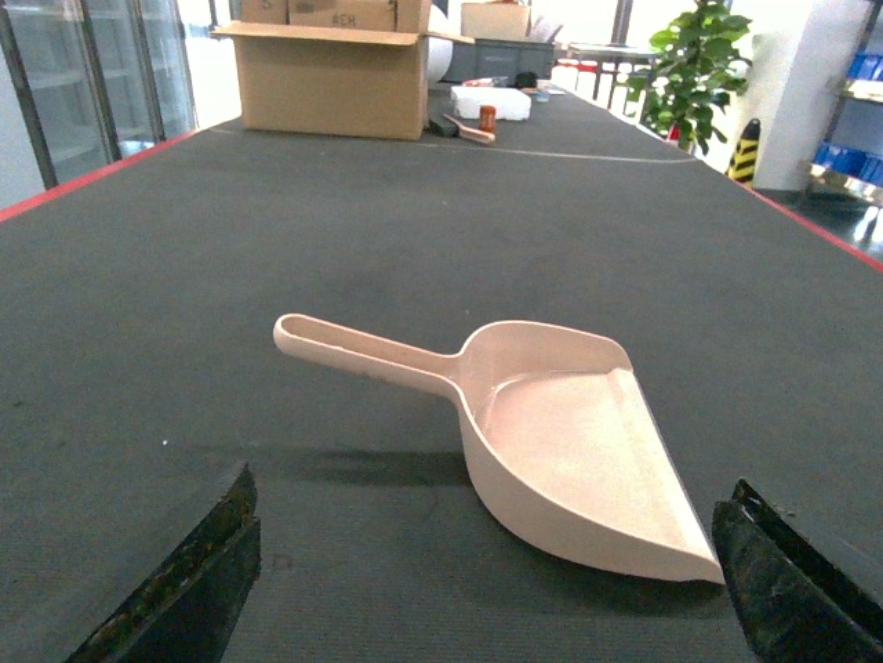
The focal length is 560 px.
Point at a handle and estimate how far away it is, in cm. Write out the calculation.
Position in the image: (311, 339)
Endpoints: (275, 330), (446, 375)
Apparent size = √((446 − 275)² + (375 − 330)²) = 177 px
Physical size ≈ 11.9 cm
Depth = focal length × physical size ÷ apparent size = 560 × 11.9 ÷ 177 = 37.6 cm
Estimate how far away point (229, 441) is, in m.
0.409
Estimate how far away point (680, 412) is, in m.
0.463
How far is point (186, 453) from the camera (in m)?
0.392
